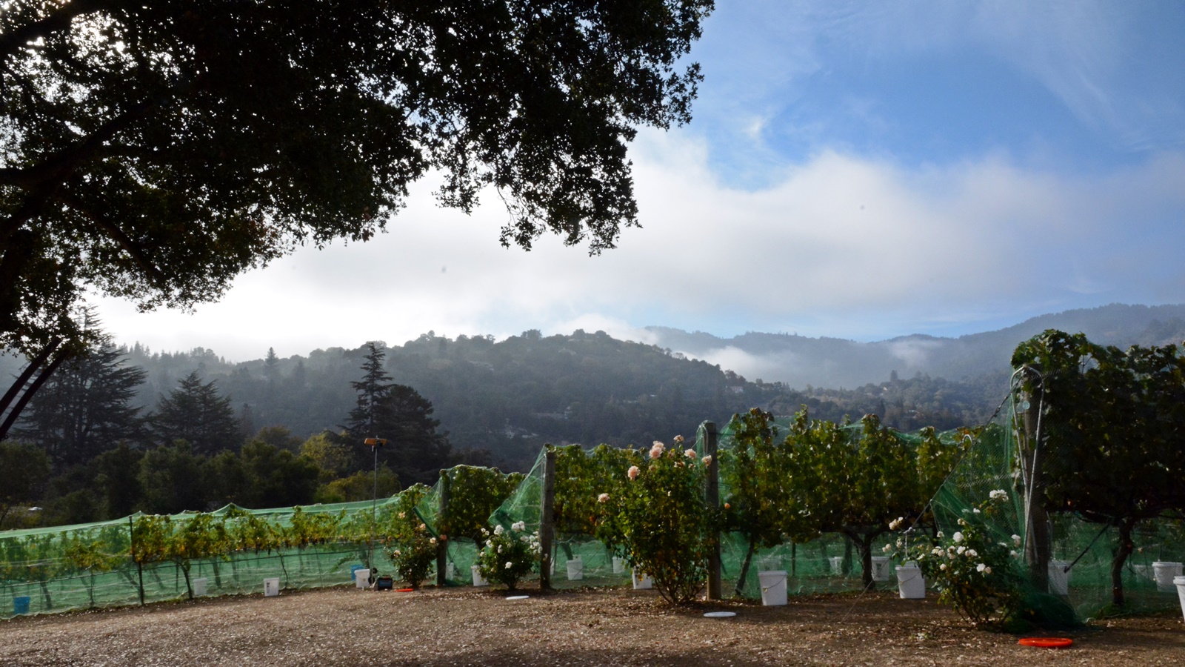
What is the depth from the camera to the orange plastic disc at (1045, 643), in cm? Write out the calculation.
Edges: (1017, 642), (1073, 642)
Real size across the view ~ 37.2 cm
Apparent size = 1073 - 1017 = 56 px
Focal length ~ 770 px
Depth = focal length * real size / apparent size = 770 * 37.2 / 56 = 511.5 cm
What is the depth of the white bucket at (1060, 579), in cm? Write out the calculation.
Edges: (1059, 559), (1057, 594)
Real size across the view ~ 29.7 cm
Apparent size = sqrt((1059 - 1057)**2 + (594 - 559)**2) = 35 px
Depth = focal length * real size / apparent size = 770 * 29.7 / 35 = 653.4 cm
